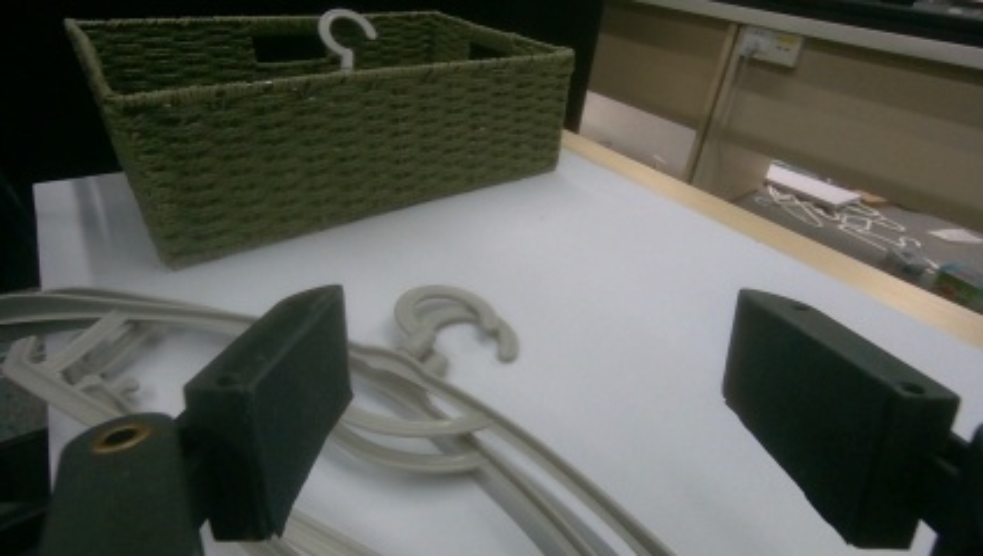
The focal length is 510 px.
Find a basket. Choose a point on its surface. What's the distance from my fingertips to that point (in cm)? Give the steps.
Where the fingertips would meet: pixel (530, 307), depth ≈ 11.2 cm
Basket: pixel (274, 147), depth ≈ 35.4 cm
Forward = object depth - fingertip depth = 35.4 - 11.2 = 24.2 cm
Right of the fingertips ≈ -16.1 cm
Down from the fingertips ≈ -9.9 cm
Distance = sqrt(forward^2 + right^2 + down^2) = sqrt(24.2^2 + (-16.1)^2 + (-9.9)^2) = 30.7 cm
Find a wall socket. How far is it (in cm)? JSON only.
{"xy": [773, 47], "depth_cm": 149.3}
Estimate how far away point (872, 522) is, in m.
0.07
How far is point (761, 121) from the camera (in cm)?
162.6
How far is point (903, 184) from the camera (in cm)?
138.9
